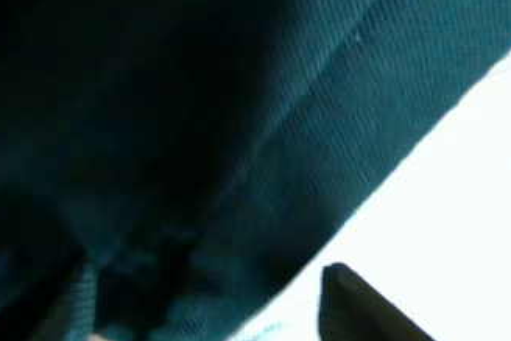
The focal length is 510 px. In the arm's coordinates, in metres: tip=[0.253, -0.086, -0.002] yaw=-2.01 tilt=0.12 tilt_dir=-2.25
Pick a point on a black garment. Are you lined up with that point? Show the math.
Black garment: at (122, 33)
Spot straight below the gripper: (203, 279)
Offset right in the image ≈ -0.012 m
Offset up in the image ≈ 0.049 m
Image right, in the arm's axes = (cos(yaw), sin(yaw)) = (cos(-2.01), sin(-2.01)) = (-0.425, -0.905)
Image up, in the arm's axes = (-sin(yaw), cos(yaw)) = (0.905, -0.425)
Move = offset right × image right + offset up × image up = -0.012 × (-0.425, -0.905) + 0.049 × (0.905, -0.425) = (0.049, -0.010) m
New position = tip + move = (0.253, -0.086) + (0.049, -0.010) = (0.302, -0.096) m
Distance to move = √(0.049² + (-0.010)²) = 0.050 m
Lined up (within 0.02 m)? 0.050 ≥ 0.02, so no
